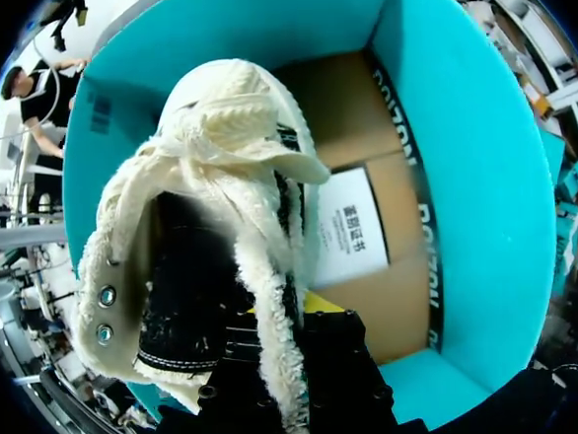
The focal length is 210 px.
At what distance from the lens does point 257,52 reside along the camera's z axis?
6.56 inches

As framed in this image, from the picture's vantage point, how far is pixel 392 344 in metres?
0.19

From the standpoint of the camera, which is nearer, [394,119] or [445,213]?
[445,213]

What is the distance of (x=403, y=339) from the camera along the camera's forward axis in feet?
0.62

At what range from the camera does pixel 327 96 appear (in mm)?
196

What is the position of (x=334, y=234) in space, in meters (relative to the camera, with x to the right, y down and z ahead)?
(0.045, 0.017, 0.201)

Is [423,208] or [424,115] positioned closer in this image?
[424,115]

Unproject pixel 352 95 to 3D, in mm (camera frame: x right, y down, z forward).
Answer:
(68, -133, 192)

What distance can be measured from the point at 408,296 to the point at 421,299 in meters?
0.02

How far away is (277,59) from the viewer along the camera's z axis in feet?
0.61

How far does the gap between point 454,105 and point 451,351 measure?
0.23m

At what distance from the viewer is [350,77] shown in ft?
0.62

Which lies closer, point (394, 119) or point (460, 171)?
point (460, 171)

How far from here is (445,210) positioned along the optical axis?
0.14 meters

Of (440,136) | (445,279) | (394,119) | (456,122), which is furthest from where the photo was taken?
(394,119)

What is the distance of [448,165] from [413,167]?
49mm

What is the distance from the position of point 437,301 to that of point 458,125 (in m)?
0.17

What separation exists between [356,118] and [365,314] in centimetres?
20.8

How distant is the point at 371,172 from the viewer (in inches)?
7.63

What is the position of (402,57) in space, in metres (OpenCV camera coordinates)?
(0.104, -0.148, 0.129)

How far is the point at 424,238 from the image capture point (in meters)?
0.18

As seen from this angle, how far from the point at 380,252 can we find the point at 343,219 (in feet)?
0.17

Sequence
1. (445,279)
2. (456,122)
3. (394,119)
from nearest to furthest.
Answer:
(456,122)
(445,279)
(394,119)
